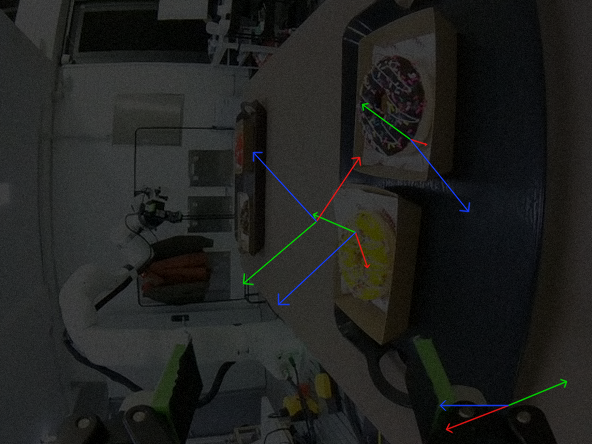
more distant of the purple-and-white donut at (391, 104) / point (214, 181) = point (214, 181)
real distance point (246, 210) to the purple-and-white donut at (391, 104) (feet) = 2.3
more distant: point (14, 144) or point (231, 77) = point (231, 77)
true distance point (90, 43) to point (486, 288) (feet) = 15.7
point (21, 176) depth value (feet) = 9.5
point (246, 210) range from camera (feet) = 3.3
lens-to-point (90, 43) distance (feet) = 12.3
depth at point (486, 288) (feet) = 0.9
